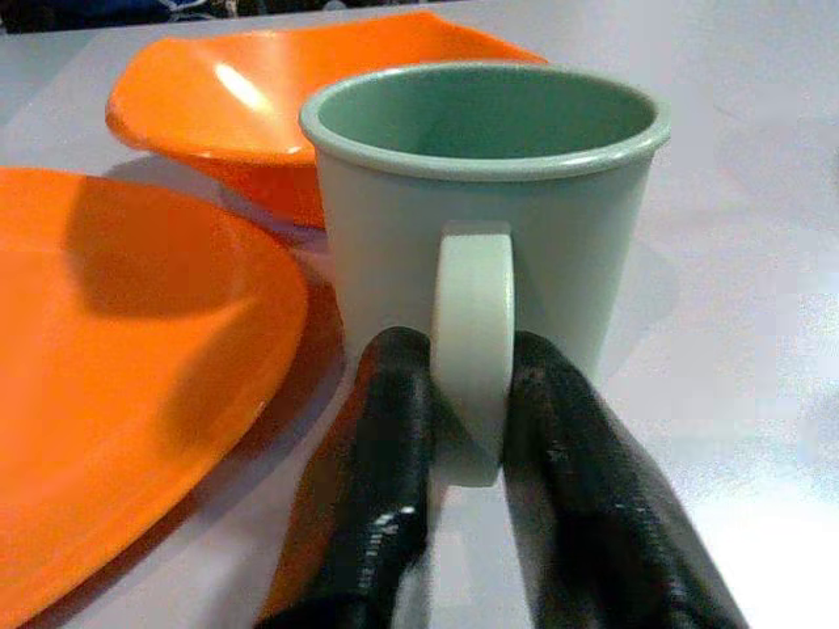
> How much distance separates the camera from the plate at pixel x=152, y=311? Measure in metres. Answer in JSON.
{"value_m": 0.175}
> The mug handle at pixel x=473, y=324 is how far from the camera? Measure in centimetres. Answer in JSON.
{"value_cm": 7.7}
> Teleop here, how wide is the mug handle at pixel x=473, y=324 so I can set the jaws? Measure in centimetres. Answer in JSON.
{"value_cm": 1.2}
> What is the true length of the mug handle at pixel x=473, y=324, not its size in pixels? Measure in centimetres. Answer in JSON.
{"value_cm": 4.6}
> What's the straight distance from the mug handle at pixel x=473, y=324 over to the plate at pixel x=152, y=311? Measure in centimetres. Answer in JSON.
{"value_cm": 13.8}
